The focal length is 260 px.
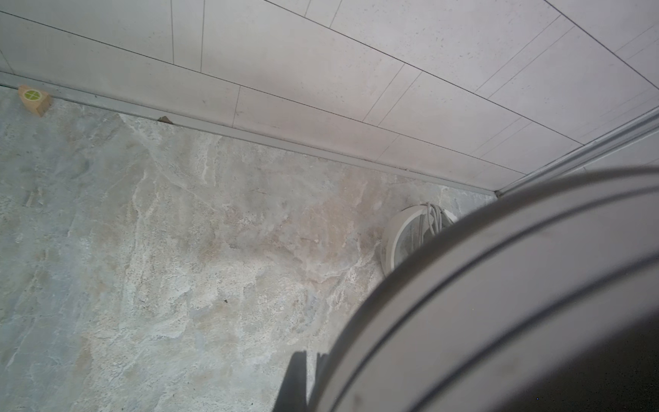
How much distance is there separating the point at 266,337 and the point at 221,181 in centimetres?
23.2

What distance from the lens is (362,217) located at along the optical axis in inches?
20.10

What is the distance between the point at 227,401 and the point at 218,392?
15 mm

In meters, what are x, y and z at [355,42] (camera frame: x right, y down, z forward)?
(0.034, -0.220, 0.385)

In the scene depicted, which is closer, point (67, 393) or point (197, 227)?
point (67, 393)

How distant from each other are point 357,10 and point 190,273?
1.293 feet

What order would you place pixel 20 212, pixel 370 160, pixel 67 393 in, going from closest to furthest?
pixel 67 393 < pixel 20 212 < pixel 370 160

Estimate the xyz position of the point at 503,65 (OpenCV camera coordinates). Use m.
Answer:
(0.281, -0.212, 0.456)

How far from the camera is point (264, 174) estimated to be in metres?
0.444

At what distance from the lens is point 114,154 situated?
13.38 inches

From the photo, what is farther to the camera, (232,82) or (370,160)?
(370,160)

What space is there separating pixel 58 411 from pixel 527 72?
2.501 feet

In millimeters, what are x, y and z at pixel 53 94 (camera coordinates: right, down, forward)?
(-399, -152, 338)

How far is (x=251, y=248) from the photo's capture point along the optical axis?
1.237 ft

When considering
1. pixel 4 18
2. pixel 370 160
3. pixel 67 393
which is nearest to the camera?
pixel 67 393

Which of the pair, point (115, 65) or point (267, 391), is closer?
point (267, 391)

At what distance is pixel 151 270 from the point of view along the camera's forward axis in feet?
0.997

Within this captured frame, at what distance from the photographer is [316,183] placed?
0.492m

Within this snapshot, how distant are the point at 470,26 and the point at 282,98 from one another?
0.293 m

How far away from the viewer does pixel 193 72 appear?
38.2cm

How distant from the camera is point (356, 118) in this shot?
0.511 meters

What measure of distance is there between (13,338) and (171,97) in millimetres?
353

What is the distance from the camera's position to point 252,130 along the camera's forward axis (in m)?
0.487
